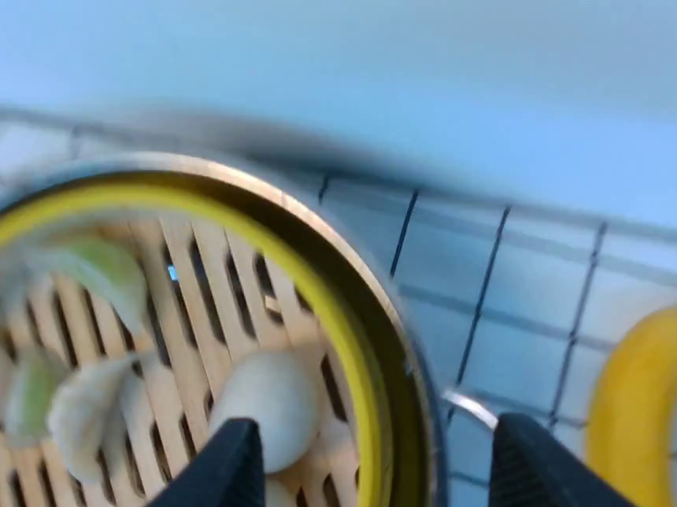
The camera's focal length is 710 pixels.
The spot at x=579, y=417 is 0 millimeters above the work surface.
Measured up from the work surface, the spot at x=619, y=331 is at 0 millimeters.
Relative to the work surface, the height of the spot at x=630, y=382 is 26 millimeters.
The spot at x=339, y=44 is 98 millimeters above the work surface.
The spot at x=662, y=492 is 30 millimeters above the work surface.
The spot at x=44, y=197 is 91 millimeters above the work surface.
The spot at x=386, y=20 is 118 millimeters above the work surface.
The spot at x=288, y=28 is 102 millimeters above the work surface.
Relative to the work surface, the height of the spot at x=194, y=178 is 91 millimeters.
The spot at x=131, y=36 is 77 millimeters above the work surface.
